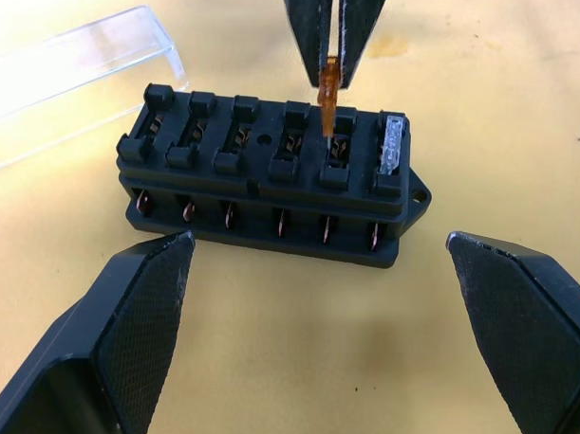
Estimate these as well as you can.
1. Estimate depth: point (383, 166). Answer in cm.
approximately 10.9cm
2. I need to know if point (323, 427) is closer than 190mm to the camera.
yep
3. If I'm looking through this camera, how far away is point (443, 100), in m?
approximately 0.164m
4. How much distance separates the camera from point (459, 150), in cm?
approximately 14.9cm
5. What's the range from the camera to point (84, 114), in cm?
approximately 16.5cm
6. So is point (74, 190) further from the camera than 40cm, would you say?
nope
